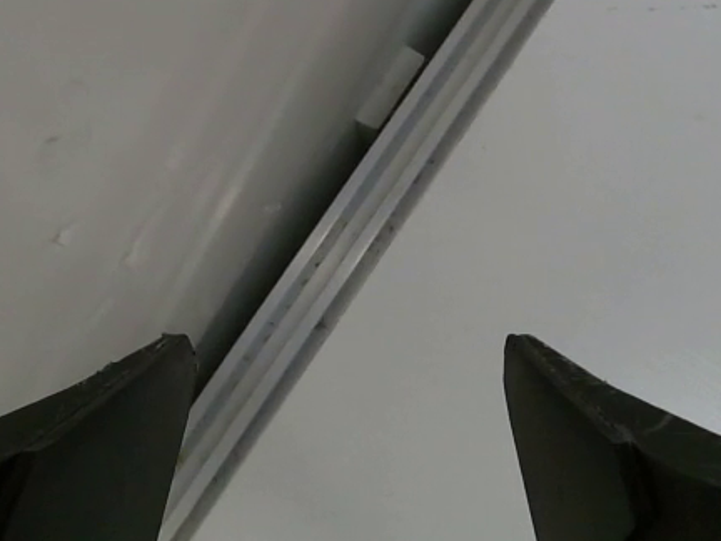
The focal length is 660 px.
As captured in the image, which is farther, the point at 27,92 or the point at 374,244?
the point at 374,244

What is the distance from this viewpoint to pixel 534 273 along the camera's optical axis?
417mm

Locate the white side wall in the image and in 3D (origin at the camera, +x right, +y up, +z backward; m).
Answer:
(47, 85), at (-0.111, 0.065, -0.231)

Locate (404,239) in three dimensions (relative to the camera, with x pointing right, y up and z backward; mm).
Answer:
(29, 20, -435)

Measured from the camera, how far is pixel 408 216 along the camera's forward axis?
439 mm

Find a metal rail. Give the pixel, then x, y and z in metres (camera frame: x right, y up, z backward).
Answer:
(381,186), at (0.015, 0.060, -0.465)

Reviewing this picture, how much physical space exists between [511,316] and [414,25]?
27.2 cm

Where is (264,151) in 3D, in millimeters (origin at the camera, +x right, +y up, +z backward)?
(-61, 77, -421)

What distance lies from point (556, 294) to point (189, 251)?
23.1 cm

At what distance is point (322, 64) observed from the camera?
16.91 inches

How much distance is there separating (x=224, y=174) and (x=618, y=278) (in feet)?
0.82

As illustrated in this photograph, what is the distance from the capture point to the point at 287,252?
0.51m

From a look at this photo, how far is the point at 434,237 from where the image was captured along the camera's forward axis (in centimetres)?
43.2

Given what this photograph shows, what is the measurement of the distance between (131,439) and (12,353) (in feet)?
0.72

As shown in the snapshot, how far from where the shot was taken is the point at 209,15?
0.958ft

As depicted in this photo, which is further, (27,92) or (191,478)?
(191,478)

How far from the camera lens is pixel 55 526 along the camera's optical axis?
87 millimetres

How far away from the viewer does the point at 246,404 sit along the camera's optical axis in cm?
43.2

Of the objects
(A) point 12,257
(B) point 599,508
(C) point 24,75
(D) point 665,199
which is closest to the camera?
(B) point 599,508
